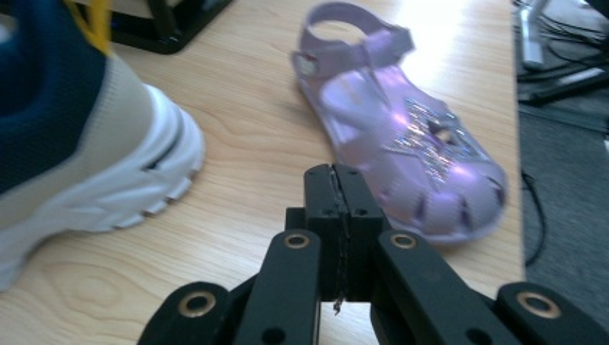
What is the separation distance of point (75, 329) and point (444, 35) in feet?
1.16

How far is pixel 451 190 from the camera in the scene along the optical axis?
0.15 metres

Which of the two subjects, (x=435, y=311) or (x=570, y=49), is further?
(x=570, y=49)

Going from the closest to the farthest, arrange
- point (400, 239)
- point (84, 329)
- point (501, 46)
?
1. point (400, 239)
2. point (84, 329)
3. point (501, 46)

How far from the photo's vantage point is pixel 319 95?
20.7 centimetres

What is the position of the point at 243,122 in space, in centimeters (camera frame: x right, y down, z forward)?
(-4.3, -3.5, 22.6)

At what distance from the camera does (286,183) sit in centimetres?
19.6

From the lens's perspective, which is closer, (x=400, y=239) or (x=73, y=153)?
(x=400, y=239)

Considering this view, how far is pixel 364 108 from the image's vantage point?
177 millimetres

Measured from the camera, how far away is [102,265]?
16.4 centimetres

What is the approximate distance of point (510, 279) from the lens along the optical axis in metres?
0.16

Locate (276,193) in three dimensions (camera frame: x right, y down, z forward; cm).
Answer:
(-1.6, 1.3, 19.1)

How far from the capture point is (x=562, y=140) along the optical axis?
1.03 meters

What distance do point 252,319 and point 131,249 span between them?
5.82 inches

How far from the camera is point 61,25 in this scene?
11.7cm

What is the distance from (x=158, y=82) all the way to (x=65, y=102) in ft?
0.45

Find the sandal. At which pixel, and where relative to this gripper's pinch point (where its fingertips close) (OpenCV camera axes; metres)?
(402, 144), offset (0.042, -0.020, 0.046)

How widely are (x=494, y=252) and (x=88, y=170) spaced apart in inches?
8.35
